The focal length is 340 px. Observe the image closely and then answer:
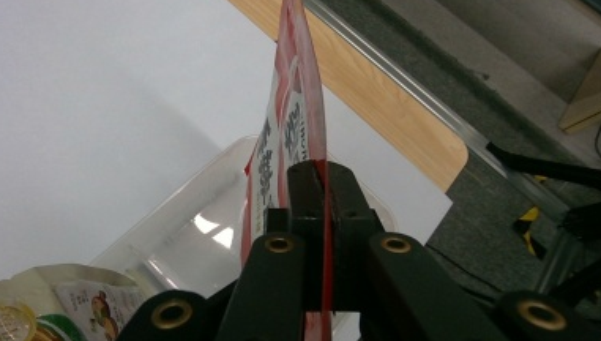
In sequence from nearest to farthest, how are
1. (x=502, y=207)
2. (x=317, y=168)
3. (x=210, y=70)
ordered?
(x=317, y=168)
(x=210, y=70)
(x=502, y=207)

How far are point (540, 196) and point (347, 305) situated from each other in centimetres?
134.0

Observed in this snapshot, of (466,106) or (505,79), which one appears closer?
(466,106)

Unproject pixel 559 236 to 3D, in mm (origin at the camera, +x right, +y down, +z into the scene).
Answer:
(841, 213, 1147)

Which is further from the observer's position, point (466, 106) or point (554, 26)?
point (554, 26)

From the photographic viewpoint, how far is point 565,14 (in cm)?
154.7

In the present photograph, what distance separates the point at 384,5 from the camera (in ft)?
4.371

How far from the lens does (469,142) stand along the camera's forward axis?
1.184 m

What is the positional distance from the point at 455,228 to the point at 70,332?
1103 millimetres

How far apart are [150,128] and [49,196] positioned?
101mm

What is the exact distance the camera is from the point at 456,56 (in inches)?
51.80

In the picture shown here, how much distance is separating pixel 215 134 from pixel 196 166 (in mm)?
37

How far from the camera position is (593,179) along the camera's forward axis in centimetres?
98.6

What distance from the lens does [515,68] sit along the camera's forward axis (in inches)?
53.52

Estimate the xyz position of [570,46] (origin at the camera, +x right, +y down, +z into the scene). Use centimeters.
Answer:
(113.6, -52.3, 148.0)

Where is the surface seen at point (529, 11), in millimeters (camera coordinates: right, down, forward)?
(985, -684, 1503)

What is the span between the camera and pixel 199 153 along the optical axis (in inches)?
12.68

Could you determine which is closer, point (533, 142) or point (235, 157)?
point (235, 157)

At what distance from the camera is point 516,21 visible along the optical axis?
146.4cm

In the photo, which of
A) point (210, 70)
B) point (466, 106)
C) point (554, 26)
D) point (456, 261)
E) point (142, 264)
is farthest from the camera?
point (554, 26)

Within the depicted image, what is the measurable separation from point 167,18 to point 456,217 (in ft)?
3.328

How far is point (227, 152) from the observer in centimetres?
27.6

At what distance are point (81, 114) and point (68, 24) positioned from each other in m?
0.108
